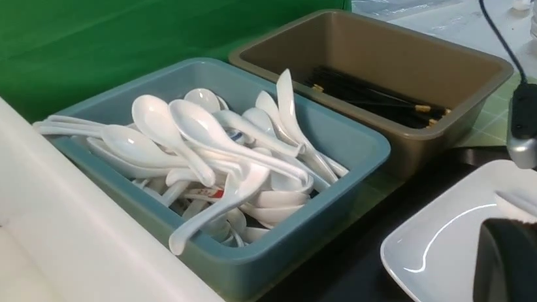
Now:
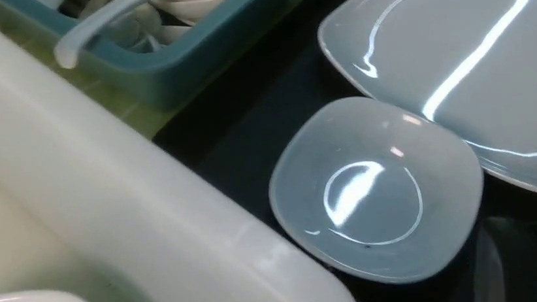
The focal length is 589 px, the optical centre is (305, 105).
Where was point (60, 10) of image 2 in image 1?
[171, 209]
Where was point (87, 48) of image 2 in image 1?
[191, 240]
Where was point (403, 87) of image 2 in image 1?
[450, 300]
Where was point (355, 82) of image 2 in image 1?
[409, 291]
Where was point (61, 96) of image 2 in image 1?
[176, 273]
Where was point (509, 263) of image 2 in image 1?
on the gripper
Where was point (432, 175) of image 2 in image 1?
out of view
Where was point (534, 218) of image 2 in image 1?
out of view
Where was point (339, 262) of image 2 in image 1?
out of view
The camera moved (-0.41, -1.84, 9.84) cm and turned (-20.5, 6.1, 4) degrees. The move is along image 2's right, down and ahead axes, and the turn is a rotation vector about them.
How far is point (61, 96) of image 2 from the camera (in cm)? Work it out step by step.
In image 1: (176, 273)
Lens distortion: small
Corrected for the turn = (176, 273) rotated by (20.5, -6.1, -4) degrees = (119, 70)
Disparity in x = 119 - 61 = 58 px
Pixels from centre = 119 - 305 = -186 px
Depth = (focal length * move right - pixels from centre * move ahead) / disparity = (589 * (-0.41) - (-186) * 9.84) / 58 = (-241.49 - (-1830.24)) / 58 = 1588.75 / 58 = 27.4 cm
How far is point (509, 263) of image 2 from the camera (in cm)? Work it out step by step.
In image 1: it moves with the camera, so can't triangulate
Depth by eye ~ 9.3 cm
